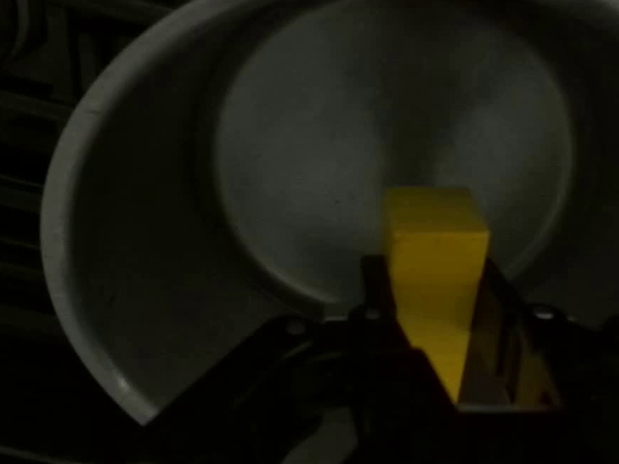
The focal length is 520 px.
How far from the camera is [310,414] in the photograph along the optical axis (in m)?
0.121

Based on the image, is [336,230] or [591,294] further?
[336,230]

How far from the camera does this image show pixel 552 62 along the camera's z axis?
0.185 metres

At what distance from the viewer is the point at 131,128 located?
151mm

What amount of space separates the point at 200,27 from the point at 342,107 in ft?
0.366

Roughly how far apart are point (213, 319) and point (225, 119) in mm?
83

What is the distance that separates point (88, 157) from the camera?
0.126 meters

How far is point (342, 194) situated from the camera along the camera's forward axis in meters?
0.229

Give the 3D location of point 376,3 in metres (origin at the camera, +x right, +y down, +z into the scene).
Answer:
(0.024, -0.083, 0.186)

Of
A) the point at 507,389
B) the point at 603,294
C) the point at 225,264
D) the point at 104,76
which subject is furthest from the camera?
the point at 225,264

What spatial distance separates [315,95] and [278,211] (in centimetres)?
5.7

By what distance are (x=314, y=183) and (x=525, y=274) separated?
103 mm

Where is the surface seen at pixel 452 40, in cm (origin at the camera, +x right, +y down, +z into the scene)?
(5.3, -7.1, 18.9)

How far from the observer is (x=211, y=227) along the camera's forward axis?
0.761ft

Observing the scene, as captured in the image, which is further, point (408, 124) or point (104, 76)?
point (408, 124)

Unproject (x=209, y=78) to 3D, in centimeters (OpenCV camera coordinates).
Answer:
(-3.8, -5.8, 19.7)

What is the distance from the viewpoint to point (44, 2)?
209 millimetres

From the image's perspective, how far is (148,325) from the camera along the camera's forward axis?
0.621ft

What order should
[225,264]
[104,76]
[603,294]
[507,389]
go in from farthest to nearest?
[225,264] > [603,294] > [507,389] > [104,76]

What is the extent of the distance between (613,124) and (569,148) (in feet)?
0.100

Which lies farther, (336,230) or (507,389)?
(336,230)

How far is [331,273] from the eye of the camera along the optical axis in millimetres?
250

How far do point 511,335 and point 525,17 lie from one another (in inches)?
4.50
